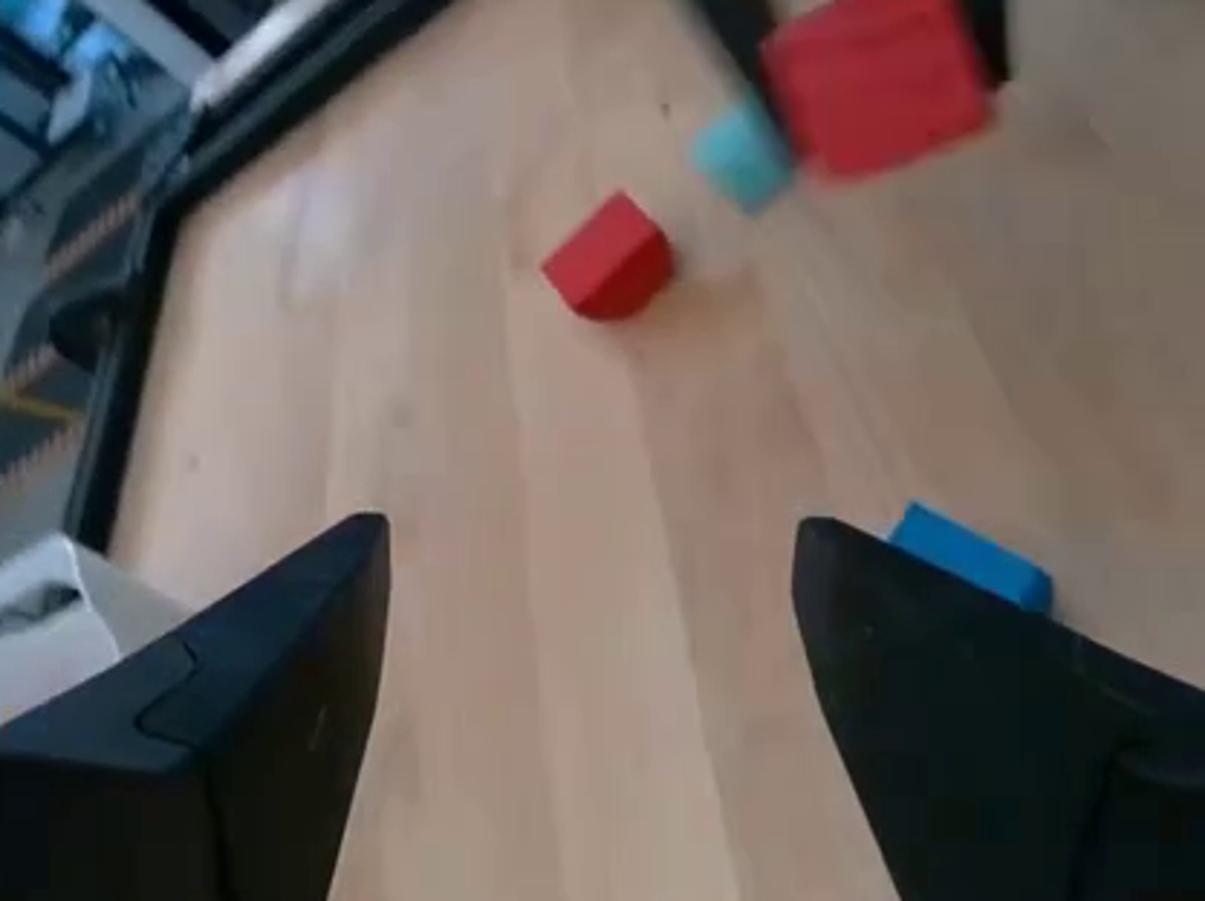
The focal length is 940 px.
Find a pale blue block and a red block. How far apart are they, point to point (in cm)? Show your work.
Pale blue block: at (738, 151), depth ≈ 29.4 cm
Red block: at (611, 264), depth ≈ 29.8 cm
Gap in the image plane ≈ 5.3 cm
Depth gap = 29.8 - 29.4 = 0.4 cm
Distance = sqrt(gap in the image plane^2 + depth gap^2) = sqrt(5.3^2 + 0.4^2) = 5.3 cm
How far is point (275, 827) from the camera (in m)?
0.07
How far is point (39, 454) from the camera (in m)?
2.85
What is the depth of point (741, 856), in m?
0.21
